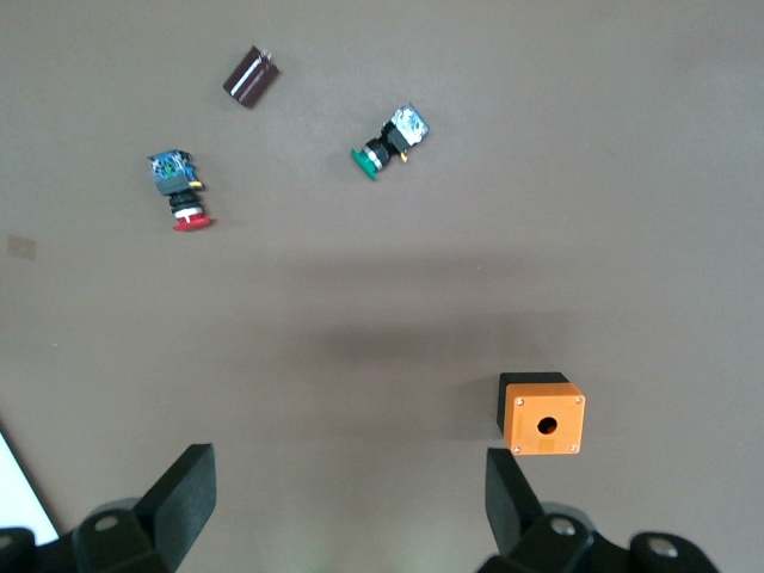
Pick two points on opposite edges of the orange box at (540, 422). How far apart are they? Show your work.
Real size ≈ 9.1 cm
Opposite edges: (540, 373), (540, 454)
Apparent size = 454 - 373 = 81 px
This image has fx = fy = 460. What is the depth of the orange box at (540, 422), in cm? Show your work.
Depth = focal length × real size / apparent size = 460 × 9.1 / 81 = 51.7 cm
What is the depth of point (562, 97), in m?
0.480
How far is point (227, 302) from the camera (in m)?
0.527
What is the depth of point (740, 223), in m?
0.514
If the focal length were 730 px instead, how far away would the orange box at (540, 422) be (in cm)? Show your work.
Depth = focal length × real size / apparent size = 730 × 9.1 / 81 = 82.0 cm
